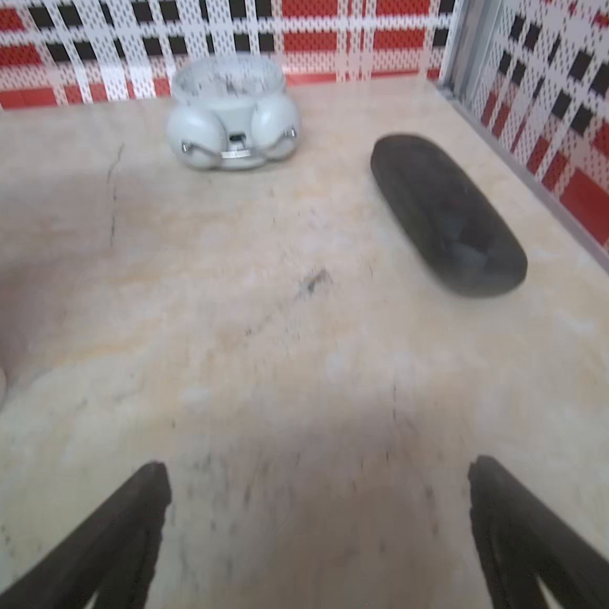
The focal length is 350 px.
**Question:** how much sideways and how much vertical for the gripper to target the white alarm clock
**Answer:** left 70mm / up 78mm

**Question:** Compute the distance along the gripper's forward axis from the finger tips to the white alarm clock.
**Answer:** 267mm

